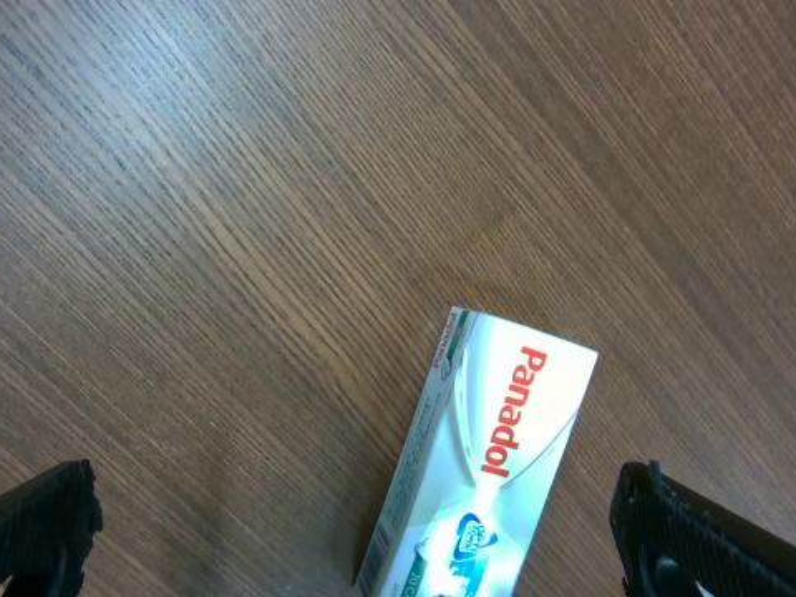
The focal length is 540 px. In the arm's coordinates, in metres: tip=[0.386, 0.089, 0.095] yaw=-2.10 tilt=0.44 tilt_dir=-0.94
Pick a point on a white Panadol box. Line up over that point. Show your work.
White Panadol box: pixel (509, 372)
Where the gripper would land: (302, 373)
Offset right in the image ≈ 0.071 m
Offset up in the image ≈ 0.003 m
Image right, in the arm's axes = (cos(yaw), sin(yaw)) = (cos(-2.10), sin(-2.10)) = (-0.505, -0.863)
Image up, in the arm's axes = (-sin(yaw), cos(yaw)) = (0.863, -0.505)
Move = offset right × image right + offset up × image up = 0.071 × (-0.505, -0.863) + 0.003 × (0.863, -0.505) = (-0.033, -0.063) m
Target = tip + move = (0.386, 0.089) + (-0.033, -0.063) = (0.353, 0.026) m
Distance to move = √((-0.033)² + (-0.063)²) = 0.071 m
Lined up before moving (within 0.02 m)? 0.071 ≥ 0.02, so no
